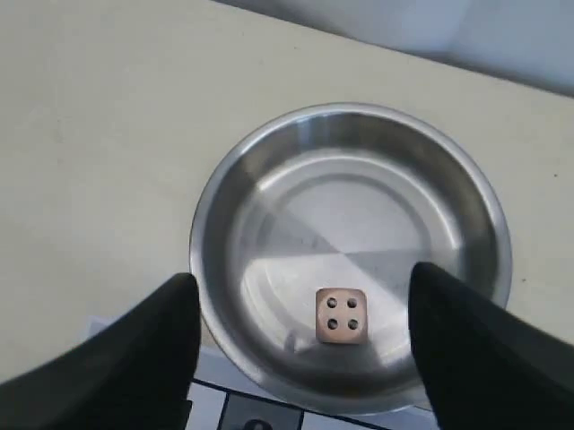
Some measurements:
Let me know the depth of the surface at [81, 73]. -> 0.359 m
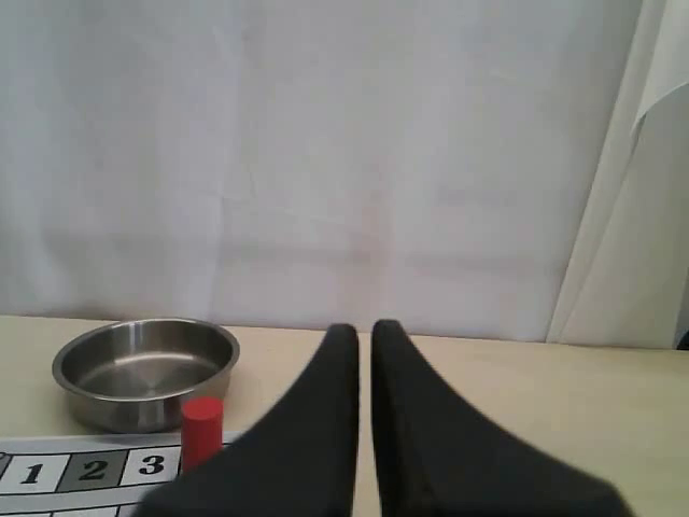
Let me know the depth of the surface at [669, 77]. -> 0.591 m
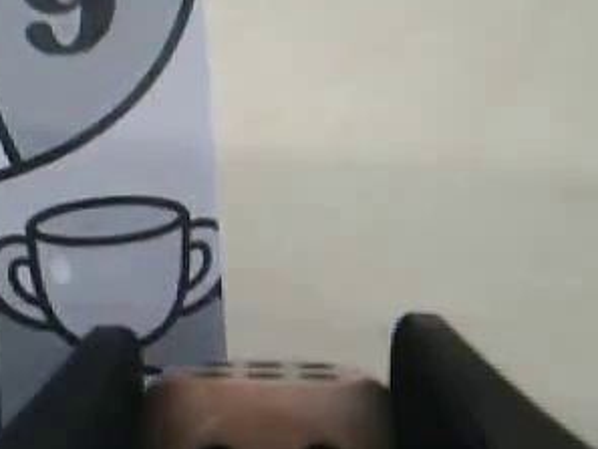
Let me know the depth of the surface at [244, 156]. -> 0.207 m
